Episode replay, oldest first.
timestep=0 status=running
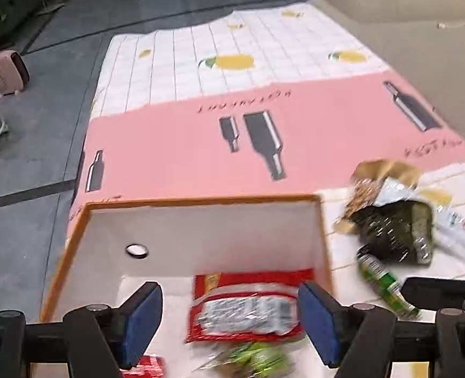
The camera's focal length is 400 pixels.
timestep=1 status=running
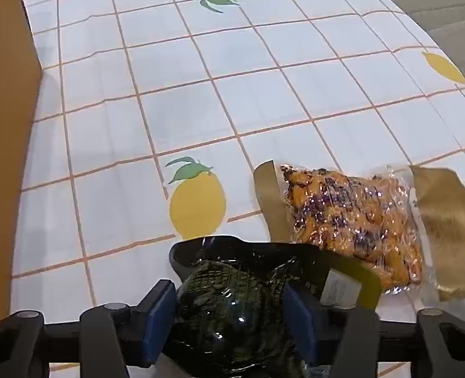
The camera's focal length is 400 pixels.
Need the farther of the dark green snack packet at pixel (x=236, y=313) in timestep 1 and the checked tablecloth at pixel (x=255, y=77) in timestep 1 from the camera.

The checked tablecloth.

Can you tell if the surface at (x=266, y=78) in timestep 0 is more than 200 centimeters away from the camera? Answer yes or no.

No.

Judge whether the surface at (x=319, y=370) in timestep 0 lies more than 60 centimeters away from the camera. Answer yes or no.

No.

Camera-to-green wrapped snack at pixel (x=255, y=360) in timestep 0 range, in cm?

29.7 centimeters.

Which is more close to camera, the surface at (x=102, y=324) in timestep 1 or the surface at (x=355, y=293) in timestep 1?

The surface at (x=102, y=324) in timestep 1.

